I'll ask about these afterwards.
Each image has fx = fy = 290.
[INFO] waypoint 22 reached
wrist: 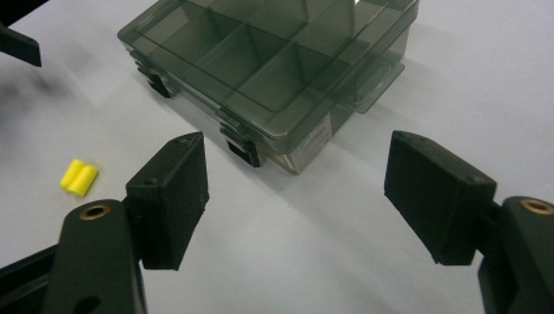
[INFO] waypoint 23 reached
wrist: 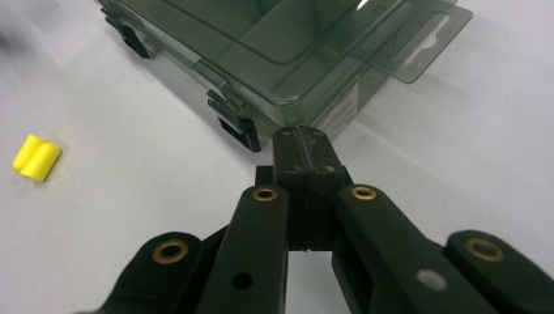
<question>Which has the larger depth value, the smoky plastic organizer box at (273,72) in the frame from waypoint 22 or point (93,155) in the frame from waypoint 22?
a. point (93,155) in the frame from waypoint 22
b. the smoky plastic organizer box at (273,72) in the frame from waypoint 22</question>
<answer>a</answer>
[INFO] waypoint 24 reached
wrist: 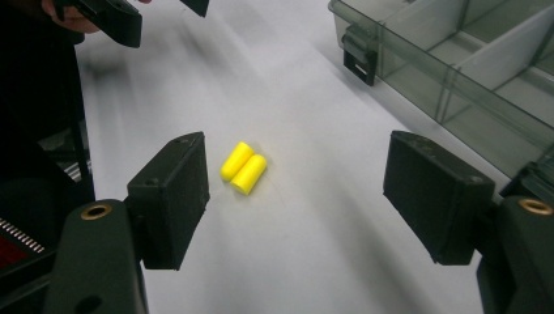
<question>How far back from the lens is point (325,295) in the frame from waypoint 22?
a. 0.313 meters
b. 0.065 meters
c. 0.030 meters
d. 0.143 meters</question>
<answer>d</answer>
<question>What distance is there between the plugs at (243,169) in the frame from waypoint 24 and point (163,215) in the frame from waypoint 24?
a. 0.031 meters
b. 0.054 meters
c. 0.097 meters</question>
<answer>c</answer>
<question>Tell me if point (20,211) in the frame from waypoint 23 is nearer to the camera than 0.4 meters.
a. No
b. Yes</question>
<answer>b</answer>
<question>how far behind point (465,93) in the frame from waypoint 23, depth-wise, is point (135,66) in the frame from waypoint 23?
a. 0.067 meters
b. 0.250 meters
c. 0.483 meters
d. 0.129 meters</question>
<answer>a</answer>
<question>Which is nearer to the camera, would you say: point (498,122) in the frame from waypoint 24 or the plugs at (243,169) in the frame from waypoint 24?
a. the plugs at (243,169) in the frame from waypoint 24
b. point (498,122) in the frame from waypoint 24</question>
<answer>b</answer>
